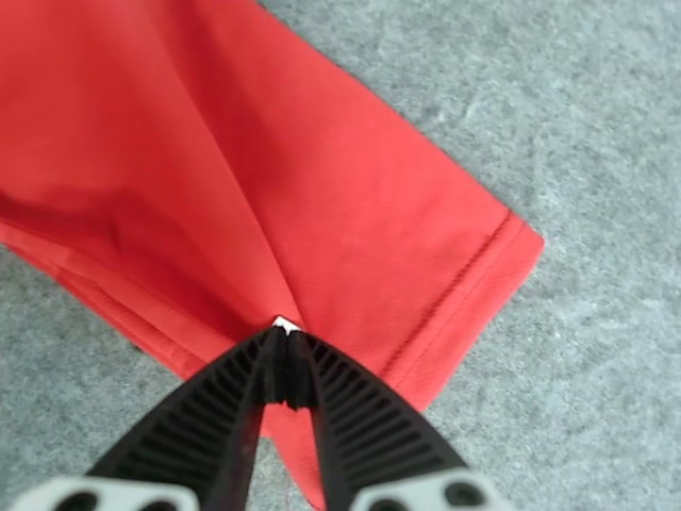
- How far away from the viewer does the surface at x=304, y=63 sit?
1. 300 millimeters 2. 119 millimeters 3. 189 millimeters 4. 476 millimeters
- 3.
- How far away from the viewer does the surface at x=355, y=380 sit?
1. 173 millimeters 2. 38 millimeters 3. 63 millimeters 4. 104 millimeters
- 4.
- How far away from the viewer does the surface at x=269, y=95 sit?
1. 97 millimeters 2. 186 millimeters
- 2.
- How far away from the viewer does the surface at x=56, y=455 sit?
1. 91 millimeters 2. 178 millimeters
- 2.
